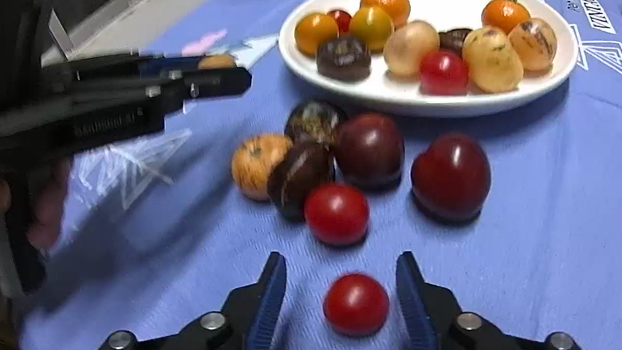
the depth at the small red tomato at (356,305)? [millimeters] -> 119
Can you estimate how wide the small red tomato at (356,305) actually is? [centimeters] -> 2.8
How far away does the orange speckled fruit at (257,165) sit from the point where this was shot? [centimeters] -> 17.2
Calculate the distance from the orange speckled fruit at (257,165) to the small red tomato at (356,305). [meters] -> 0.094
